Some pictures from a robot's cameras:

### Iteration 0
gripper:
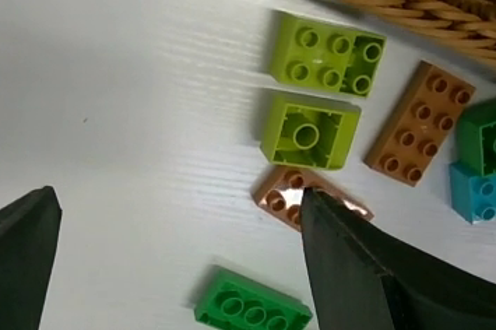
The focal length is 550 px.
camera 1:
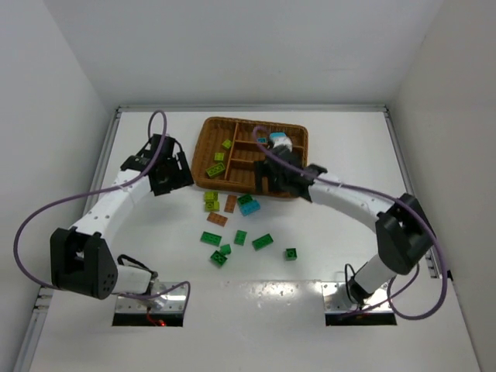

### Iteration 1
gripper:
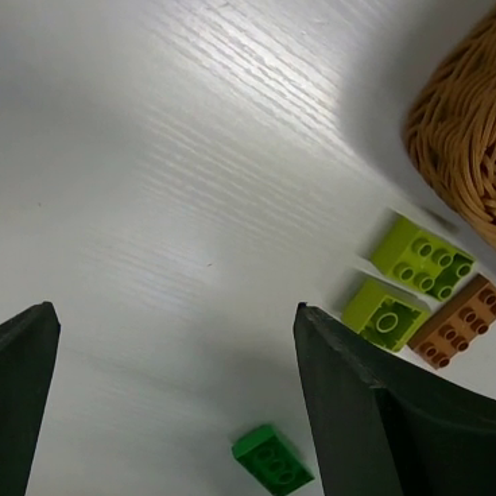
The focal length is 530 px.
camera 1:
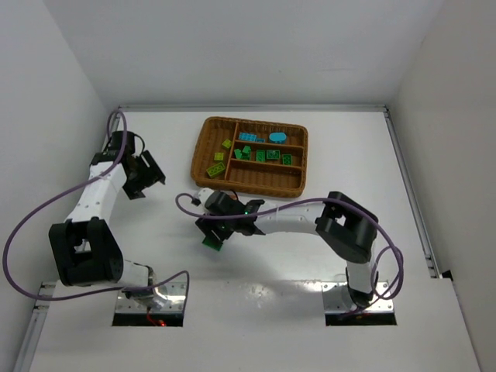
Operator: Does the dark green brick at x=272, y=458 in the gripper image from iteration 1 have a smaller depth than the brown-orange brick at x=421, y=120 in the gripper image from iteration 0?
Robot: no
